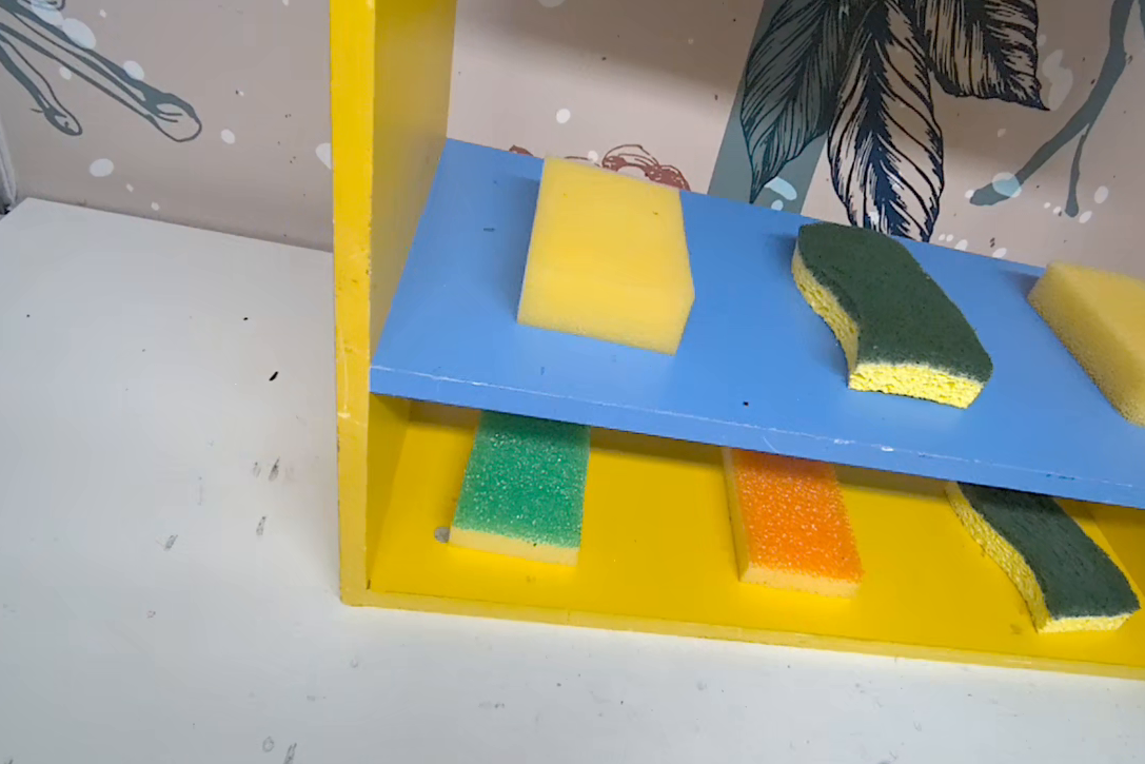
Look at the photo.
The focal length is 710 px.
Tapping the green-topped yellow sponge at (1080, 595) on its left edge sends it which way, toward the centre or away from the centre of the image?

away from the centre

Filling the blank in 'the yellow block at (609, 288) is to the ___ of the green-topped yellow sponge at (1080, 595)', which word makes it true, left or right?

left

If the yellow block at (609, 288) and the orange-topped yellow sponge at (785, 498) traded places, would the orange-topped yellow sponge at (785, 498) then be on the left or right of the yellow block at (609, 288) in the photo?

left

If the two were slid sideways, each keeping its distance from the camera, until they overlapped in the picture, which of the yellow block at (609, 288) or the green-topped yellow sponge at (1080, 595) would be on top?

the yellow block

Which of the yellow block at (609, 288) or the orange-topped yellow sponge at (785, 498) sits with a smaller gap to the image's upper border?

the yellow block

